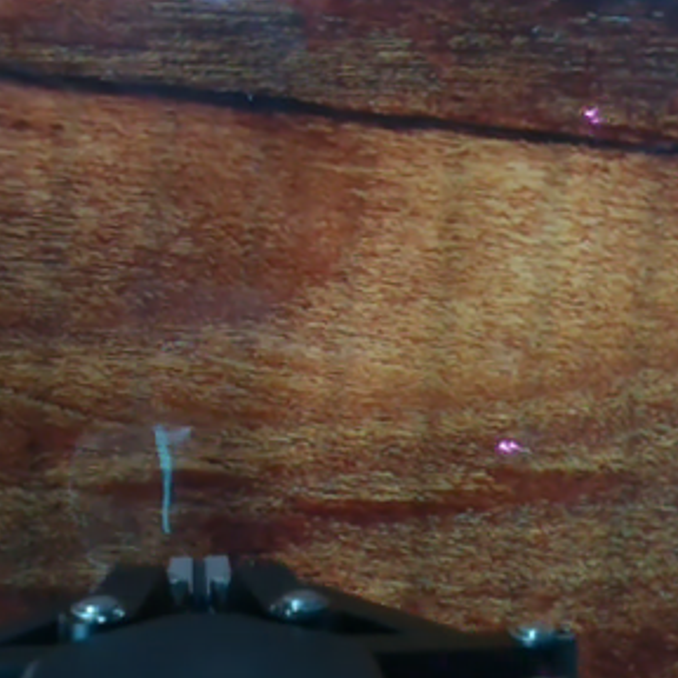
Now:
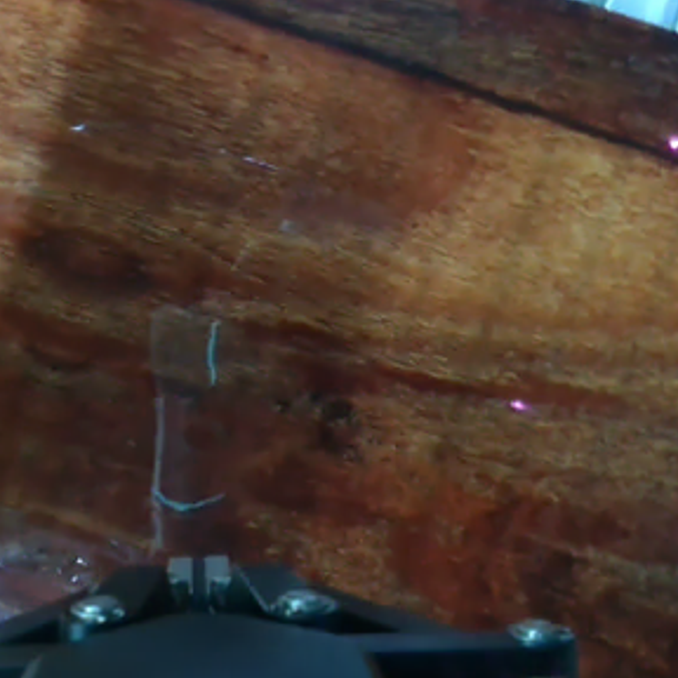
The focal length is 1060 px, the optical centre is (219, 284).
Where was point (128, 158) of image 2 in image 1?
out of view
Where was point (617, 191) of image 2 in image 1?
[559, 203]
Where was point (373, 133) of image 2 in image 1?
[223, 195]
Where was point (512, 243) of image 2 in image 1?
[438, 301]
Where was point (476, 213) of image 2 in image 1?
[383, 271]
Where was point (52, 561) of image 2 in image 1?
out of view
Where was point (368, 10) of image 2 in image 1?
[179, 37]
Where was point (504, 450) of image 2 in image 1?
[495, 578]
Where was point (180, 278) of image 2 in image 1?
[8, 448]
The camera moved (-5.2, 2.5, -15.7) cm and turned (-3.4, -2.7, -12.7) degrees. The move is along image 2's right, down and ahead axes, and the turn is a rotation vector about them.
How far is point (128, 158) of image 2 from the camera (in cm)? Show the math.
Same point in image 1: out of view, so can't triangulate
Depth by eye ≈ 59.2 cm
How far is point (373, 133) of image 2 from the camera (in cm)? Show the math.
Same point in image 1: (223, 195)
Lens distortion: small
Without the rotation = (223, 195) rotated by (3.4, 2.7, 12.7) degrees = (299, 140)
Disparity in x = 299 − 373 = -74 px
Pixels from centre = 299 − 219 = 80 px
Depth = (focal length × move right − pixels from centre × move ahead) ÷ disparity = (1060 × (-5.2) − 80 × (-15.7)) ÷ (-74) = (-5512 − (-1256)) ÷ (-74) = -4256 ÷ (-74) = 57.5 cm
